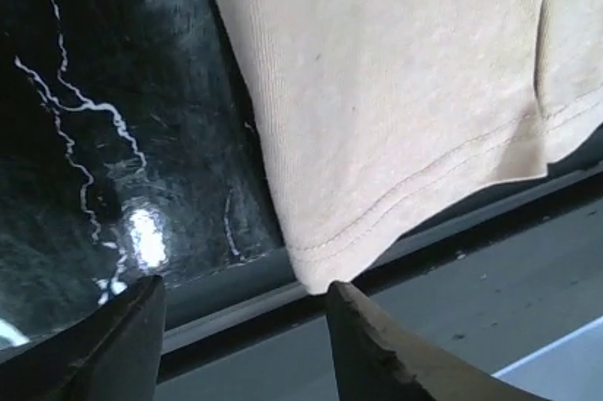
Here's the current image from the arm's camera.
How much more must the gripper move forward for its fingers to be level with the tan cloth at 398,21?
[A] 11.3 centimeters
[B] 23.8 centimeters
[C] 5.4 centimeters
C
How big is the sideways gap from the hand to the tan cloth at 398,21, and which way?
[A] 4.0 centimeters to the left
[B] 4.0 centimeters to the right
B
